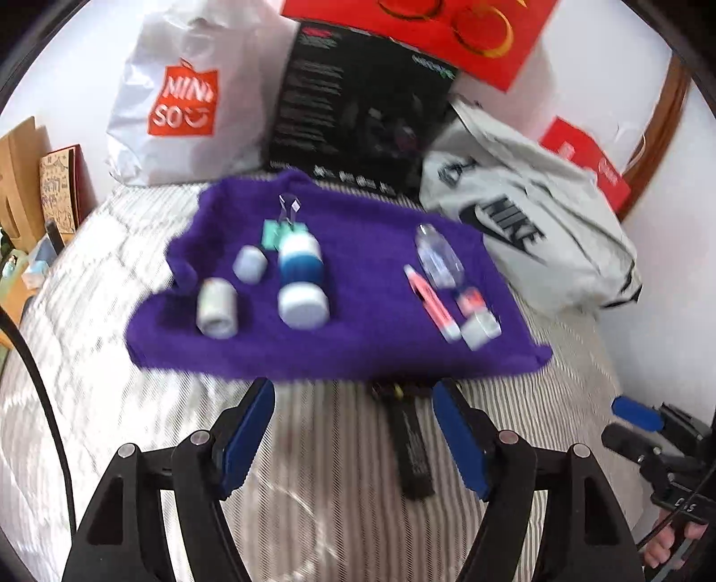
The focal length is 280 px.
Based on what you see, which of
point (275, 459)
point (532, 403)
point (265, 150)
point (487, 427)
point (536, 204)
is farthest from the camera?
point (265, 150)

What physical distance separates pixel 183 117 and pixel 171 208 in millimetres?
112

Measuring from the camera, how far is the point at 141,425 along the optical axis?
13.3 centimetres

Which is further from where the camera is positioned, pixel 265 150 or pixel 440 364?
pixel 265 150

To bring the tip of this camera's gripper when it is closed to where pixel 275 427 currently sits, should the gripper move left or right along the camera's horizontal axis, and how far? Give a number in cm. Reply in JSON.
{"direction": "left", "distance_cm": 5.2}

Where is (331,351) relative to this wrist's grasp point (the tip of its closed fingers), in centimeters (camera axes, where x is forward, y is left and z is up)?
(4.4, 1.4, 0.9)

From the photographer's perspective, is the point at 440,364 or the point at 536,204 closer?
the point at 440,364

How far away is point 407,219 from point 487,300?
0.455ft

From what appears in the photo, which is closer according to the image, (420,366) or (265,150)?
(420,366)

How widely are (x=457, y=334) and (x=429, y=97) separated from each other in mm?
297

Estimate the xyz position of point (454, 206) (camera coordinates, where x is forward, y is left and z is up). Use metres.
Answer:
(0.356, -0.144, 0.151)

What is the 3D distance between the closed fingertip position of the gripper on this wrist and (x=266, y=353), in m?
0.062

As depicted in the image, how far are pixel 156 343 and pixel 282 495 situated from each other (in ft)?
0.406

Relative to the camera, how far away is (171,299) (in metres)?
0.156

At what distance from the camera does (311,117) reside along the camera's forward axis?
289 mm

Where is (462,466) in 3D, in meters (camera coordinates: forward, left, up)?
(0.073, -0.035, -0.050)

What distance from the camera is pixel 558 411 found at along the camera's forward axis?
246 mm

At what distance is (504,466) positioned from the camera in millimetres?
60

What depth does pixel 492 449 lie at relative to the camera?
66 mm

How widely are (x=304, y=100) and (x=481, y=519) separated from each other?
0.476m

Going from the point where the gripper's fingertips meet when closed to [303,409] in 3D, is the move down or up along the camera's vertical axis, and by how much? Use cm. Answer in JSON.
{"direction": "down", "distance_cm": 3.4}

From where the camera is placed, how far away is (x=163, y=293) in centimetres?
15.3

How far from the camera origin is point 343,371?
182 millimetres

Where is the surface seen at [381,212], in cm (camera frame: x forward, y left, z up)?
(31.4, -3.2, 11.8)

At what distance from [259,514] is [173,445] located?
0.233 feet

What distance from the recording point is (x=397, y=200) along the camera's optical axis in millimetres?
404

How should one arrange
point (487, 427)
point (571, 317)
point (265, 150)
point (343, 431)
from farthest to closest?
point (571, 317) > point (265, 150) > point (343, 431) > point (487, 427)
